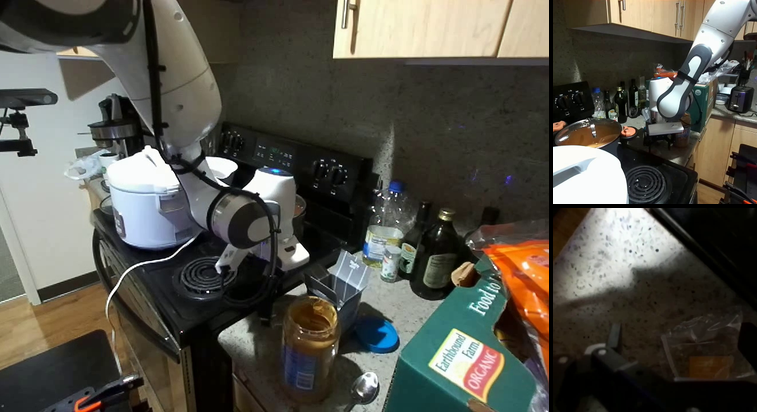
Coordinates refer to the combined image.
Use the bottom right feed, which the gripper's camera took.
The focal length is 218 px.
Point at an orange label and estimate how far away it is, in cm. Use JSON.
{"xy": [709, 367], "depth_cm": 20.3}
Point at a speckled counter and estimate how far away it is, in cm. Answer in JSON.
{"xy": [613, 263], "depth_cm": 17.7}
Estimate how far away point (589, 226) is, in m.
0.168
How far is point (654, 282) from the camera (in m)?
0.182
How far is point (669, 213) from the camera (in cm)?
12.5
